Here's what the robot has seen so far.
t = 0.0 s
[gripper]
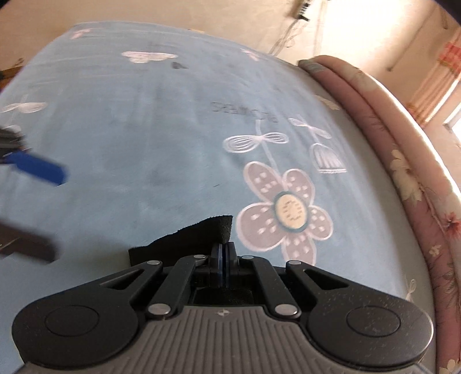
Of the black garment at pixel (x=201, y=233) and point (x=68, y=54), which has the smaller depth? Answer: The nearer one is the black garment at pixel (x=201, y=233).
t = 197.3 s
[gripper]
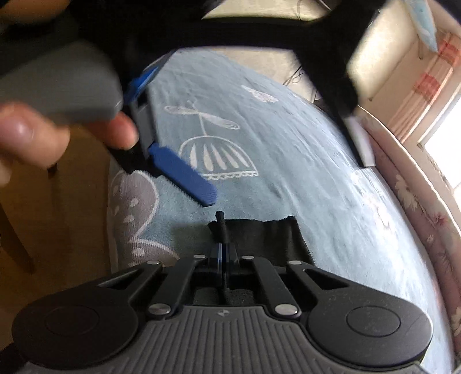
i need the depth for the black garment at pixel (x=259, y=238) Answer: It's about 19.1 centimeters away.
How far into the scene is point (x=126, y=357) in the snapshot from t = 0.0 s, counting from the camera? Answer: 3.7 centimeters, roughly.
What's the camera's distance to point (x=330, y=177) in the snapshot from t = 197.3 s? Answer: The camera is 41.7 centimeters from point (x=330, y=177) in the snapshot from t = 197.3 s.
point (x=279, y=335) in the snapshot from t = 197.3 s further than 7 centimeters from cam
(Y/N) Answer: N
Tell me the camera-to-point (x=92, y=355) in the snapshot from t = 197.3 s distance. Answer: Approximately 3.3 centimeters.
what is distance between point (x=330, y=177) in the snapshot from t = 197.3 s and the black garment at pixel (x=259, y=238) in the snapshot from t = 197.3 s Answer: About 31.1 centimeters, straight-line.
